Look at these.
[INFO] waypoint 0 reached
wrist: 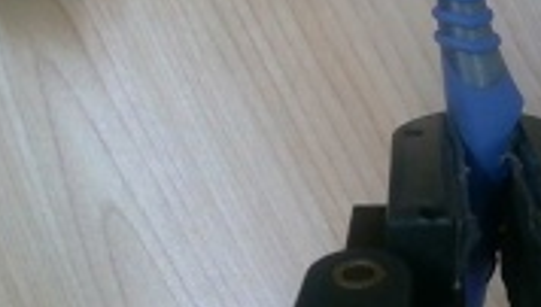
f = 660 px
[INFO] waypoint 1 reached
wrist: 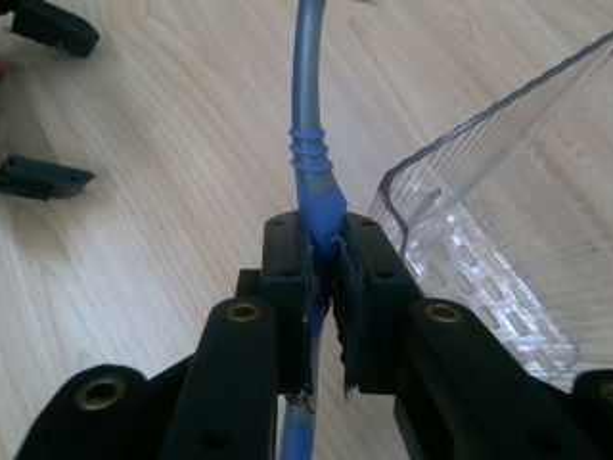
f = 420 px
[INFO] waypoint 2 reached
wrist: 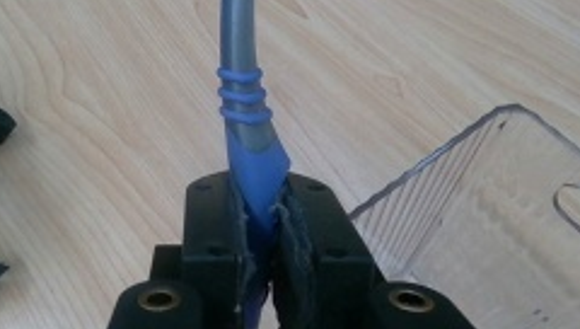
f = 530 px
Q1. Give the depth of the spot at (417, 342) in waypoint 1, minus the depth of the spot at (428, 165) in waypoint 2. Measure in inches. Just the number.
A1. -3.7

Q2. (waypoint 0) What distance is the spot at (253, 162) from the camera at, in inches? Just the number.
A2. 7.7

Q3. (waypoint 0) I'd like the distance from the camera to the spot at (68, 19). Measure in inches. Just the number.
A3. 8.4

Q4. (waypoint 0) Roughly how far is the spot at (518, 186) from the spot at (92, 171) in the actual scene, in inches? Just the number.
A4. 5.7

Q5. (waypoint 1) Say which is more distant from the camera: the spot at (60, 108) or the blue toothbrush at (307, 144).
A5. spot at (60, 108)

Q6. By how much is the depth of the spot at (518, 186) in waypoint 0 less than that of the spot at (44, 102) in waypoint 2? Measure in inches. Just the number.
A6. 8.6

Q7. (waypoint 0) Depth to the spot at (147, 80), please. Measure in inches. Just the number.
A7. 8.1

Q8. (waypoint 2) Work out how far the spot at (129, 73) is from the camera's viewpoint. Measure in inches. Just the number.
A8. 12.6

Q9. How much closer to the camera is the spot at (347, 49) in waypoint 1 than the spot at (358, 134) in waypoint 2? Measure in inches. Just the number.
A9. 2.1

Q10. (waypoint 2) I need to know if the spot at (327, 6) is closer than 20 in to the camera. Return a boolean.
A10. true

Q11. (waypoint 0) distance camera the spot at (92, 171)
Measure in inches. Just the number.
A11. 8.1

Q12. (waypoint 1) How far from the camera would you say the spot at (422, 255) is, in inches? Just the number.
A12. 8.7

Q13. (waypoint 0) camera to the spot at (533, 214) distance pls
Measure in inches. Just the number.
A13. 3.1

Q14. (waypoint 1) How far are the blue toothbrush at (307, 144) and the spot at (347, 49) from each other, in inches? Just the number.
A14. 7.6

